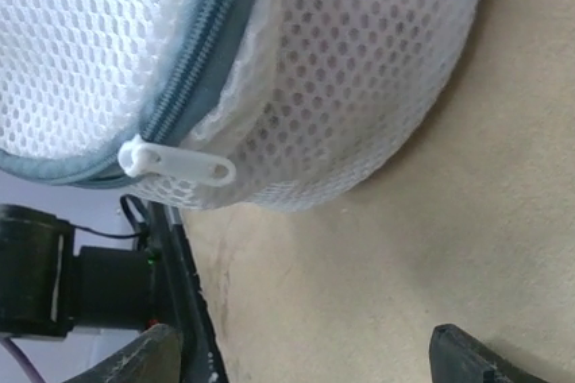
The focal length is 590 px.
Query: does the tool need to go right to center on the bag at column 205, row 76
Reply YES or NO.
Result: NO
Query: Advance the TCP 6 cm along its approach direction: would it remain short of the bag? Reply YES or NO.
Result: NO
